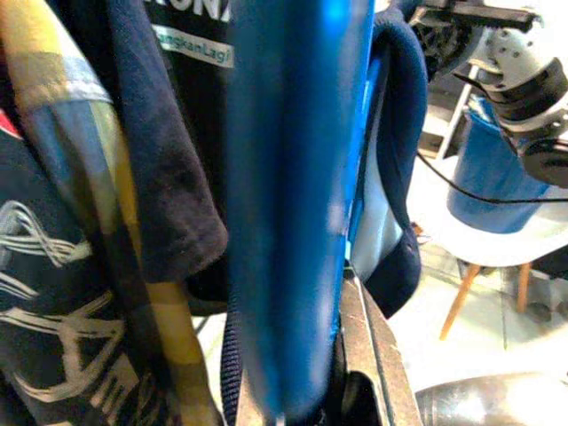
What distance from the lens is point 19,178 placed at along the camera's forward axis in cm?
16.4

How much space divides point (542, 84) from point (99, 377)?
0.390 m

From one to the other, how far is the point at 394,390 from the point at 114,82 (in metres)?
0.186

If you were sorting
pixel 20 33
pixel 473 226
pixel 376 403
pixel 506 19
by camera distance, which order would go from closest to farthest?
1. pixel 376 403
2. pixel 20 33
3. pixel 506 19
4. pixel 473 226

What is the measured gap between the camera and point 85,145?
0.174 m

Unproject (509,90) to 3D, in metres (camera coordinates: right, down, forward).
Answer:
(0.192, -0.105, 0.303)

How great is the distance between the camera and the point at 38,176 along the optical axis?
0.562 ft

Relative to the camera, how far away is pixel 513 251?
87.8cm

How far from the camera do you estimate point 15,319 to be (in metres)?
0.176

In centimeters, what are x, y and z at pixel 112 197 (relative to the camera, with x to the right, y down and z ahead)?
(-9.3, -0.9, 19.4)

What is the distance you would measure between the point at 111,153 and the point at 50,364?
0.120 m

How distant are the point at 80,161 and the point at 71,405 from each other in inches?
5.61

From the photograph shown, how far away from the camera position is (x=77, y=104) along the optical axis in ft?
0.538

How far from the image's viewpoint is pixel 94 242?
20.2 cm

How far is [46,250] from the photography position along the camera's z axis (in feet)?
0.587

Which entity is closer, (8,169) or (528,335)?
(8,169)

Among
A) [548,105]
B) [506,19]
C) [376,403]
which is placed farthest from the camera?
[548,105]

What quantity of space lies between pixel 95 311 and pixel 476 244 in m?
0.905

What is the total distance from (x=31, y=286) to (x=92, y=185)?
0.057 m

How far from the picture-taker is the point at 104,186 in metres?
0.189

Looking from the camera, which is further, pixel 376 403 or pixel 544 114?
pixel 544 114

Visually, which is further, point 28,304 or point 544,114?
point 544,114

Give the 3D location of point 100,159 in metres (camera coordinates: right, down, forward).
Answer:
(-0.093, -0.027, 0.181)
